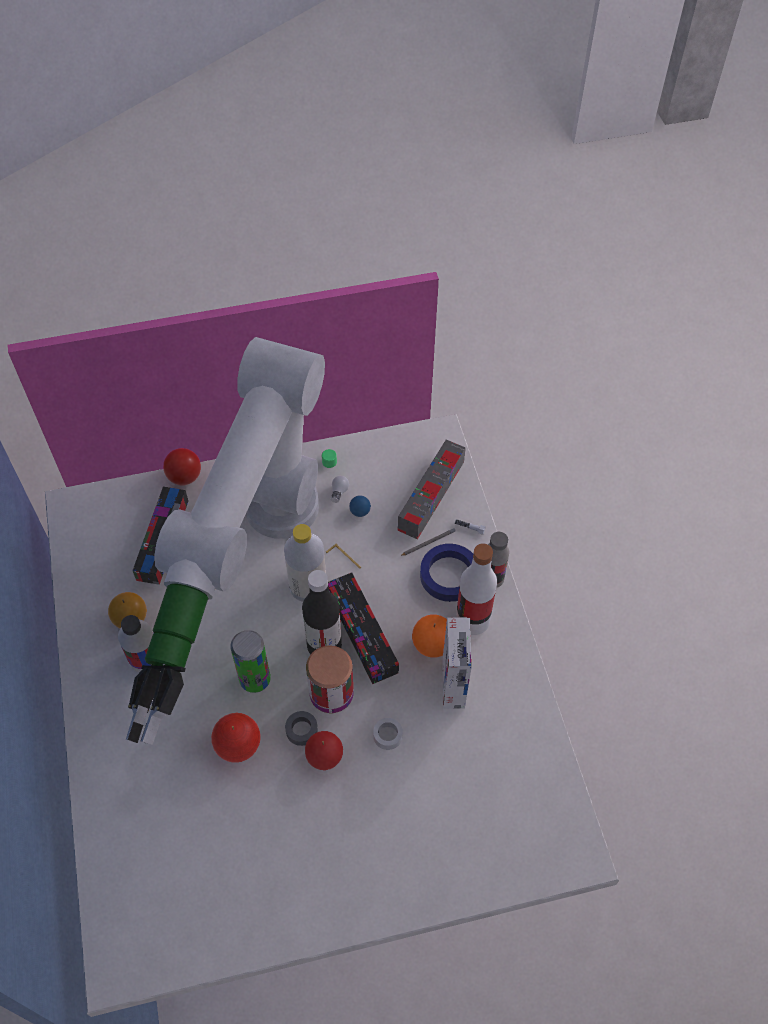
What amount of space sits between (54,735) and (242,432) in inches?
24.95

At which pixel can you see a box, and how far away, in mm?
(431, 489), 1975 mm

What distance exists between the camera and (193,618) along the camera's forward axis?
5.475ft

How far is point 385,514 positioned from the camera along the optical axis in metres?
2.004

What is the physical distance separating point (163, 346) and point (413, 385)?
1.853ft

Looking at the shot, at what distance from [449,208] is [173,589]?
2461 mm

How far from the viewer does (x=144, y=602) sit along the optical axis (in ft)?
6.105

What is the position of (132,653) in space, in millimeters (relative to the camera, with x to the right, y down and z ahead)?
(-412, 232, 1766)

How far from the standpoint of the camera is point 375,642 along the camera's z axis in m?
1.816

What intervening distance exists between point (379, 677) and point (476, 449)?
1.490 m

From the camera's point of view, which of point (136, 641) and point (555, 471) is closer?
point (136, 641)

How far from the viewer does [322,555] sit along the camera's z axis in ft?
5.944

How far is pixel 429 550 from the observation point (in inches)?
76.13

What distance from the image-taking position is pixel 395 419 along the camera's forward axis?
8.017 ft

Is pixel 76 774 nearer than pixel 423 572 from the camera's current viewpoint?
Yes

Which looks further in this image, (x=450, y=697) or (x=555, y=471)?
(x=555, y=471)

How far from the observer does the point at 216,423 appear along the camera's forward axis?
2.307 m

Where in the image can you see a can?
(330, 679)

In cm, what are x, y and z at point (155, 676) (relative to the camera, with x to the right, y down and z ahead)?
(-35.3, 25.4, 166.7)
